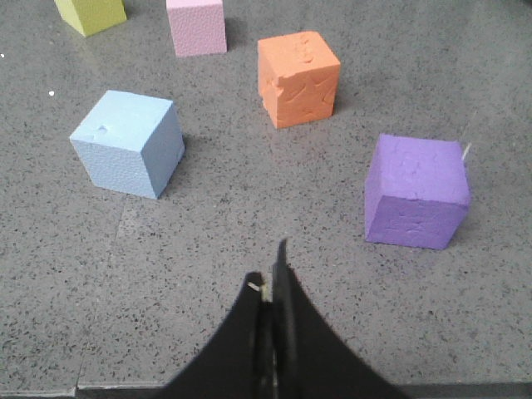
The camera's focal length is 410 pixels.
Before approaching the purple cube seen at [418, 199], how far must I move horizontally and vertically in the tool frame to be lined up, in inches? Right 3.9 inches and down 1.2 inches.
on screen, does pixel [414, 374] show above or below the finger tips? Below.
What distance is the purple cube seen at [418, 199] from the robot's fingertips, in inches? Around 7.3 inches.
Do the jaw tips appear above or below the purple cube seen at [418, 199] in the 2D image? Below.
